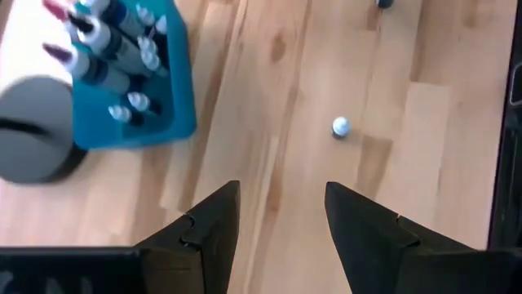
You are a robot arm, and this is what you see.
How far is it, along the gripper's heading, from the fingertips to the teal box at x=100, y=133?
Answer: 21.3 centimeters
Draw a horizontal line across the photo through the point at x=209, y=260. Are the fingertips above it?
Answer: yes
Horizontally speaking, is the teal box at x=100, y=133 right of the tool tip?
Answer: no
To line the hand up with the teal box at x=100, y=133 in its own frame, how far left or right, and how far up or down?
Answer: left by 21.1 centimeters and down by 3.6 centimeters
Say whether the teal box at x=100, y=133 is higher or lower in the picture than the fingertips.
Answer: higher
